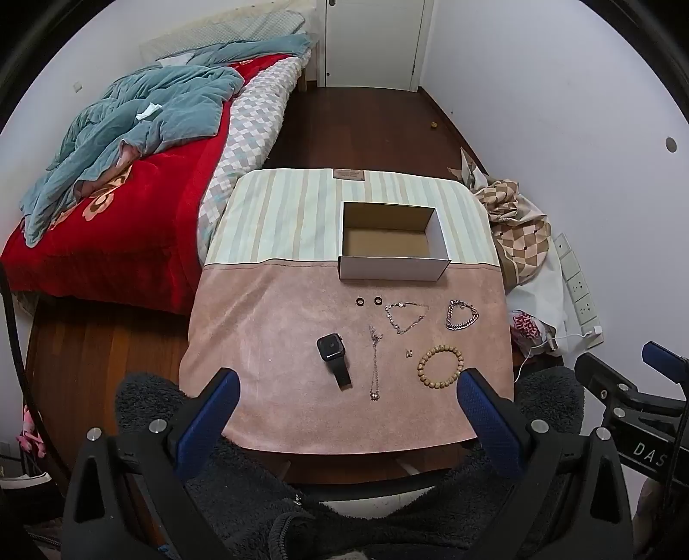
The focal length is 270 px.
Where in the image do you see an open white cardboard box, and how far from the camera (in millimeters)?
(394, 267), 432 millimeters

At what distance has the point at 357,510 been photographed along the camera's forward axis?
11.81 inches

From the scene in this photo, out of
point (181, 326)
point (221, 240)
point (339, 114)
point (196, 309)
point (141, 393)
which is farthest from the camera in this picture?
point (339, 114)

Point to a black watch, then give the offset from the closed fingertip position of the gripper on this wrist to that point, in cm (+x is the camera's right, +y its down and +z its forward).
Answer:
[334,358], offset (-1.5, 5.5, 22.3)

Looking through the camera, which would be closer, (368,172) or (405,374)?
(405,374)

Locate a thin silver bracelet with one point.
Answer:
(407, 317)

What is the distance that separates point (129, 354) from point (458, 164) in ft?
6.498

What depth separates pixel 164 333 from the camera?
839 mm

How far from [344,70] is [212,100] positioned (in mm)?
1832

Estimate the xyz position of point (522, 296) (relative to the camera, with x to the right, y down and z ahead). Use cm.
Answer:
(63.0, 1.3, 79.3)

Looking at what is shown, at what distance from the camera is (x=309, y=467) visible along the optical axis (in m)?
0.689

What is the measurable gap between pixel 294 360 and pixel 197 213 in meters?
0.366

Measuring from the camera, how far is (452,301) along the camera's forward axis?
447 mm

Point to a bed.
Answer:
[129,181]

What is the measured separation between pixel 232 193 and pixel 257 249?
0.191 m

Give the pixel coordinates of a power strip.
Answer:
(577, 280)

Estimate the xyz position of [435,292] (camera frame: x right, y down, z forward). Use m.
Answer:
(0.161, -0.001, 0.458)

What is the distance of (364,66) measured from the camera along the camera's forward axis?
1.710 m

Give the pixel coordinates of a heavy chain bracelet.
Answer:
[462,315]

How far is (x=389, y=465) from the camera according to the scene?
2.307 feet

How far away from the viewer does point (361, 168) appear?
1.300 meters

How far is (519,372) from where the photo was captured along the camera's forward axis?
2.577 feet

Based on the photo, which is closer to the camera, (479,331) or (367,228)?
(479,331)
